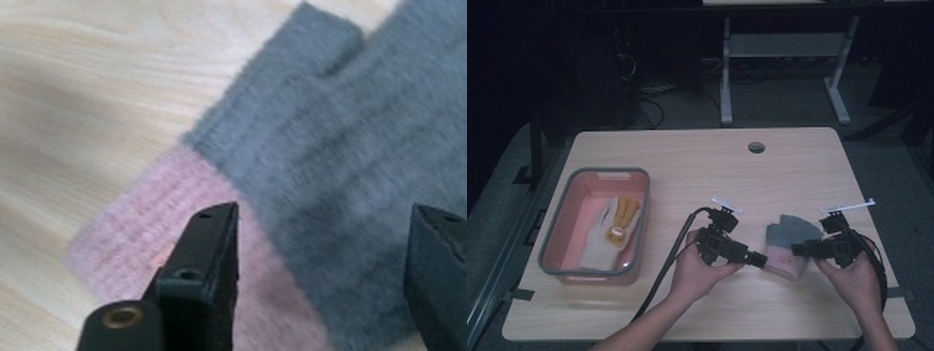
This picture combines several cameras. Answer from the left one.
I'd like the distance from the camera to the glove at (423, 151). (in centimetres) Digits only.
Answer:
12.4
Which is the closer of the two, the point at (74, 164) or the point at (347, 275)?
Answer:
point at (347, 275)
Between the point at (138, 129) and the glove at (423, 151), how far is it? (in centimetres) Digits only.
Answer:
12.0
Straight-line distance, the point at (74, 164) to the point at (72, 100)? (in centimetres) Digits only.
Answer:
3.3
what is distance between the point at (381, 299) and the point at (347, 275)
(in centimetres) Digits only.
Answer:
1.1
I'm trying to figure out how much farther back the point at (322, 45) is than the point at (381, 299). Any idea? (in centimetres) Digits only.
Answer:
5.0
